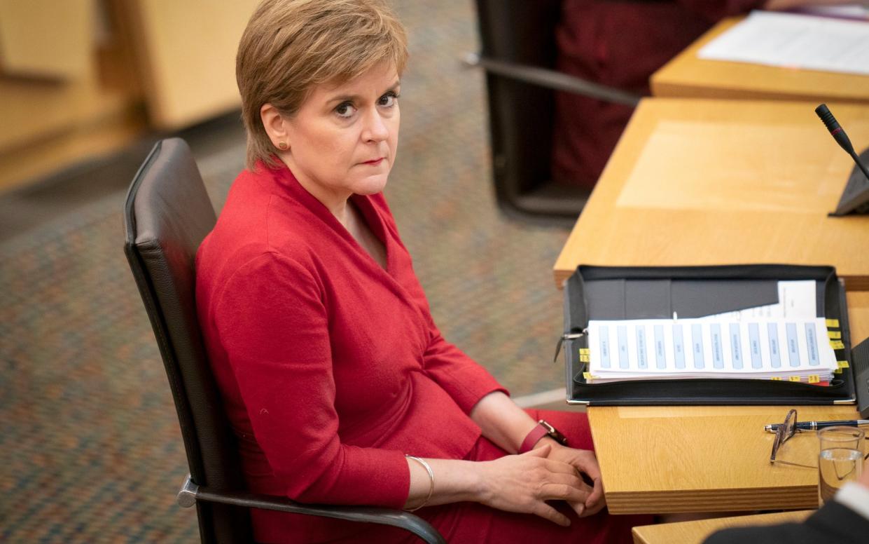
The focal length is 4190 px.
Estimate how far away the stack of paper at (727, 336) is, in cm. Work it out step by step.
Edge pixels: (586, 330), (829, 333)
Actual span ≈ 30.3 cm
Apparent span = sqrt((829 - 586)^2 + (333 - 330)^2) = 243 px
Depth = focal length * actual span / apparent span = 4190 * 30.3 / 243 = 522.5 cm
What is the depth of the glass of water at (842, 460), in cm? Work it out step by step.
Edge pixels: (829, 426), (830, 499)
Actual span ≈ 8.7 cm
Apparent span = sqrt((830 - 829)^2 + (499 - 426)^2) = 73 px
Depth = focal length * actual span / apparent span = 4190 * 8.7 / 73 = 499.4 cm
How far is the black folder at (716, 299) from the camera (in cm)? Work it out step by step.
Edge pixels: (558, 340), (849, 338)
Actual span ≈ 37.0 cm
Apparent span = sqrt((849 - 558)^2 + (340 - 338)^2) = 291 px
Depth = focal length * actual span / apparent span = 4190 * 37.0 / 291 = 532.7 cm
